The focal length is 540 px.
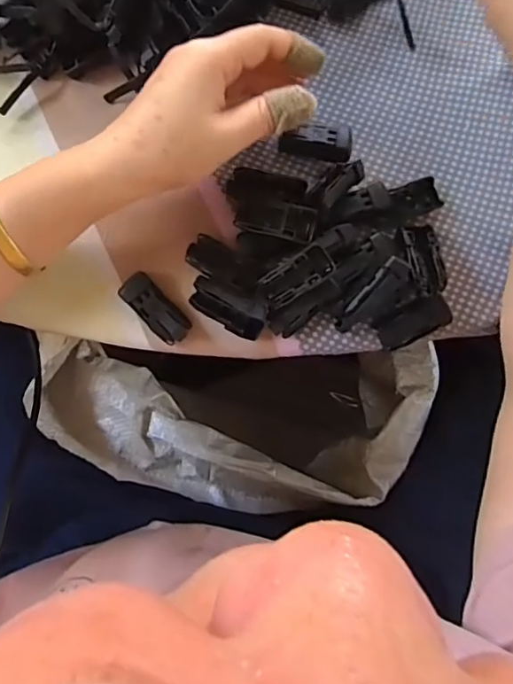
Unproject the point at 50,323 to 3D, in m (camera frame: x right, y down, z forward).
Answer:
(-0.125, -0.012, 0.316)

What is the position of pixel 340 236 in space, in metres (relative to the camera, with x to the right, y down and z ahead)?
(0.048, -0.064, 0.322)

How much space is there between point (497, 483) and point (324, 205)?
19.3cm

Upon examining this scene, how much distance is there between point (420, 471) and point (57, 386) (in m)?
0.35

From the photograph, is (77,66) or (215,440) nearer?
(77,66)

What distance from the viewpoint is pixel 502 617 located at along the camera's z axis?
291 mm

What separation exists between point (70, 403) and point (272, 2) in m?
0.41

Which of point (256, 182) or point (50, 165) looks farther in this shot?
point (256, 182)

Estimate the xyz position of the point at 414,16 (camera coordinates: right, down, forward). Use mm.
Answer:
(102, -212, 339)

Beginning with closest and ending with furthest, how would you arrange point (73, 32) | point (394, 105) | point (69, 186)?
point (69, 186) < point (73, 32) < point (394, 105)

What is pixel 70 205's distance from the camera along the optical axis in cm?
26.0

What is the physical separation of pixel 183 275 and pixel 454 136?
19.7cm

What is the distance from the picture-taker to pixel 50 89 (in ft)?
1.06

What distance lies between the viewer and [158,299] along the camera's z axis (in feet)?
1.02

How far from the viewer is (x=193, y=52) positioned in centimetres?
24.7

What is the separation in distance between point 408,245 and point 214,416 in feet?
1.52

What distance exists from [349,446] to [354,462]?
18 millimetres

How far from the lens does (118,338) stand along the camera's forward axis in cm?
32.6

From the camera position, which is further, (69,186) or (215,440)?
(215,440)

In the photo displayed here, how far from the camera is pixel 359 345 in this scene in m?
0.34

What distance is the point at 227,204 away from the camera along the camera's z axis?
33.3 centimetres

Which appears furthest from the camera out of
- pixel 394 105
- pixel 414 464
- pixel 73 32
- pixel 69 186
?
pixel 414 464

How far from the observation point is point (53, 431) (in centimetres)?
52.2
